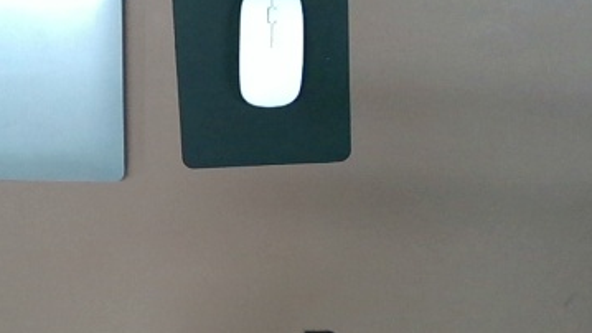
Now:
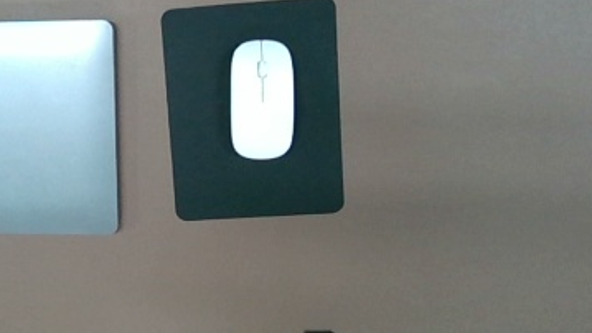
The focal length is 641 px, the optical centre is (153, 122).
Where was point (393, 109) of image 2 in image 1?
[403, 58]
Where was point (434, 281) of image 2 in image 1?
[439, 230]
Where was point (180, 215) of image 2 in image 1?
[187, 162]
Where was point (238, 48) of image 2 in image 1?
out of view
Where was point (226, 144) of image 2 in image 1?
[234, 91]
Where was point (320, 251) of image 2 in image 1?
[326, 200]
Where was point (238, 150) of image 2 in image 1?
[246, 98]
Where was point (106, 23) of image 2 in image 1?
out of view
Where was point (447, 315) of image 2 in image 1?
[451, 264]
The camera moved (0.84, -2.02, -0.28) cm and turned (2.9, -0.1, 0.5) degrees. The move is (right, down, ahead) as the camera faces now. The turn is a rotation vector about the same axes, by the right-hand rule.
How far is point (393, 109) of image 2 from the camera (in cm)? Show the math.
Match in image 1: (403, 58)
Lens distortion: small
With the camera's turn undone = (403, 58) rotated by (-2.9, 0.1, -0.5) degrees = (403, 88)
Disparity in y = 88 − 109 = -21 px
Pixels from centre = 88 − 122 = -34 px
Depth = (focal length × move down − pixels from centre × move ahead) ÷ disparity = (641 × (-2.02) − (-34) × (-0.28)) ÷ (-21) = (-1294.82 − 9.52) ÷ (-21) = -1304.34 ÷ (-21) = 62.1 cm
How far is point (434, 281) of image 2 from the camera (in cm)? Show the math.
Match in image 1: (439, 230)
Lens distortion: small
With the camera's turn undone = (439, 230) rotated by (-2.9, 0.1, -0.5) degrees = (444, 261)
Disparity in y = 261 − 281 = -20 px
Pixels from centre = 261 − 122 = 139 px
Depth = (focal length × move down − pixels from centre × move ahead) ÷ disparity = (641 × (-2.02) − 139 × (-0.28)) ÷ (-20) = (-1294.82 − (-38.92)) ÷ (-20) = -1255.9 ÷ (-20) = 62.8 cm
